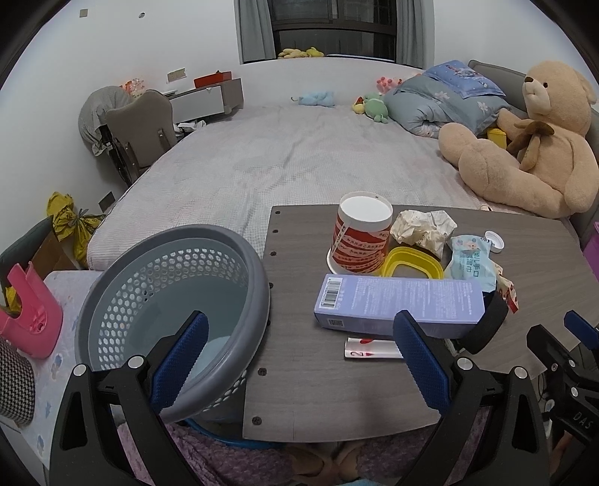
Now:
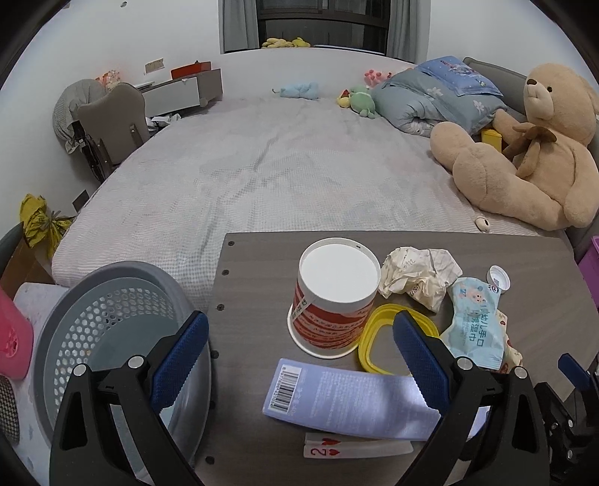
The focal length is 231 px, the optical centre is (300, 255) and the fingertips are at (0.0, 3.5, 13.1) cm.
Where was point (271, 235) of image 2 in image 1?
[310, 207]
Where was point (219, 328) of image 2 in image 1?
[273, 267]
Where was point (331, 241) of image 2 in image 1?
[359, 194]
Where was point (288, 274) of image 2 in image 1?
[325, 232]
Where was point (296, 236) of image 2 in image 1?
[329, 207]
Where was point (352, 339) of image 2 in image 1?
[376, 264]
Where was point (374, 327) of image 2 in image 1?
[391, 267]
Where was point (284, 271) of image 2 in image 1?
[321, 230]
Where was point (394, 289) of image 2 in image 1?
[405, 236]
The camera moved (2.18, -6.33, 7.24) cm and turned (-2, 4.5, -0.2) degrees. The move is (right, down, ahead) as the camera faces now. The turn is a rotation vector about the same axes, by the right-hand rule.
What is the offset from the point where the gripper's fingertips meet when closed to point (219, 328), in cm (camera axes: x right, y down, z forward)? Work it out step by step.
In image 1: (273, 267)
Lens distortion: too large to triangulate
Estimated depth ~ 19.6 cm
Right of the camera ~ -7.5 cm
Down from the camera ~ 6.8 cm
From the fingertips = (right, down, depth) - fingertips = (-7.5, 6.8, 19.6) - (0.0, 3.5, 13.1) = (-7.5, 3.3, 6.5) cm
Between the fingers? no
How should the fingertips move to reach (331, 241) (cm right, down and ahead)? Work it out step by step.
In image 1: (359, 194)
Lens distortion: too large to triangulate
Estimated depth ~ 16.3 cm
Right of the camera = (x - centre x) * depth / focal length = (331 - 300) * 16.3 / 231 = 2.2 cm
Down from the camera = (y - centre y) * depth / focal length = (241 - 255) * 16.3 / 231 = -1.0 cm
From the fingertips = (right, down, depth) - fingertips = (2.2, -1.0, 16.3) - (0.0, 3.5, 13.1) = (2.2, -4.5, 3.2) cm
Between the fingers? no
